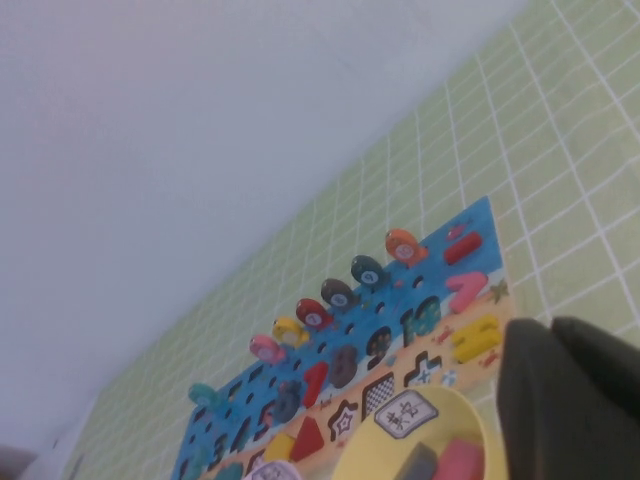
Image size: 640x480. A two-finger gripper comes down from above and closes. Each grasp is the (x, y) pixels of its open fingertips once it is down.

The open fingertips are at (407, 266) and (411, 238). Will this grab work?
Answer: Yes

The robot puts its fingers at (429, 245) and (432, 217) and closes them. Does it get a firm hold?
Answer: No

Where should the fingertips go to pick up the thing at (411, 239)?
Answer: [[404, 271], [414, 232]]

